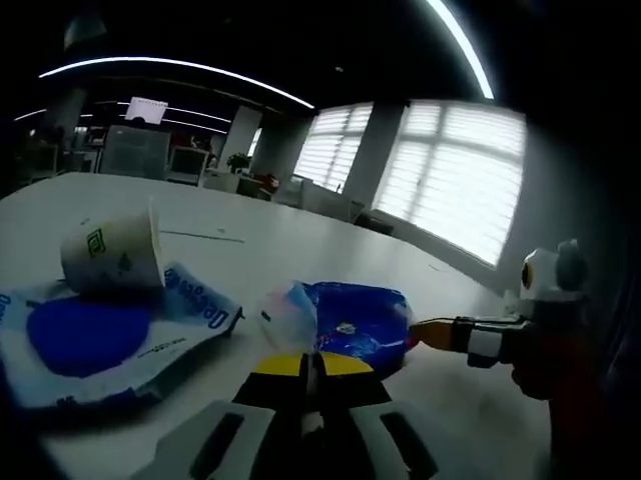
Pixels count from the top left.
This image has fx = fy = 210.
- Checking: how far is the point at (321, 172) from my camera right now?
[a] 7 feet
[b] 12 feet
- b
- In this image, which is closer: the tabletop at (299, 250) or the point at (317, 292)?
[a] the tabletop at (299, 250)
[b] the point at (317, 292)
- b
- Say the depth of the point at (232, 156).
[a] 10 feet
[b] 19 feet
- a
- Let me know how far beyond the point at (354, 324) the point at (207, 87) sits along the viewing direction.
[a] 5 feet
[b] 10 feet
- b
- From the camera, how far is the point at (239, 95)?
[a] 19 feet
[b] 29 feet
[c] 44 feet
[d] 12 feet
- d
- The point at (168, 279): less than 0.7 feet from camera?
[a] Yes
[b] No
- a
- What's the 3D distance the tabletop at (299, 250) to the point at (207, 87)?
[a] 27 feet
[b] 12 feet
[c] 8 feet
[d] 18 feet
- d
